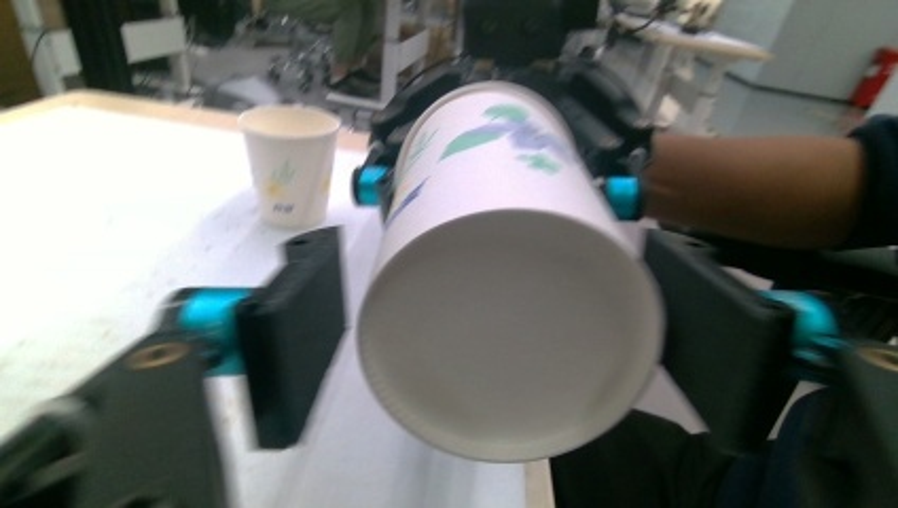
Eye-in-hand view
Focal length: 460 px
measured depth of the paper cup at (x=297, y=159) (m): 0.33
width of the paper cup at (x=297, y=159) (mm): 57
